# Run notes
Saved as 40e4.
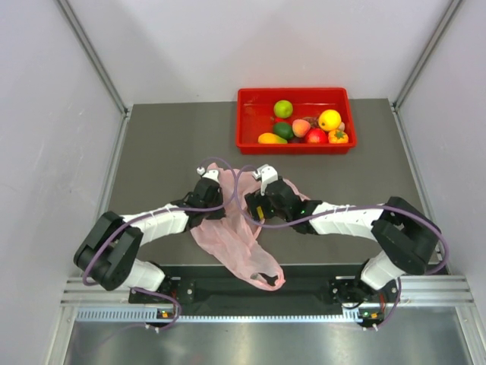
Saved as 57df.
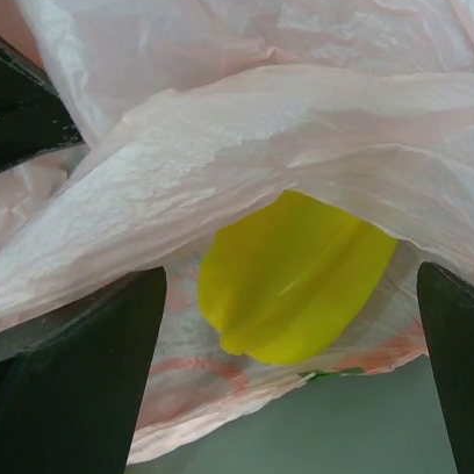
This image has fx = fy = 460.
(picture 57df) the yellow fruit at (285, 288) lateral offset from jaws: 0.2 centimeters to the left.
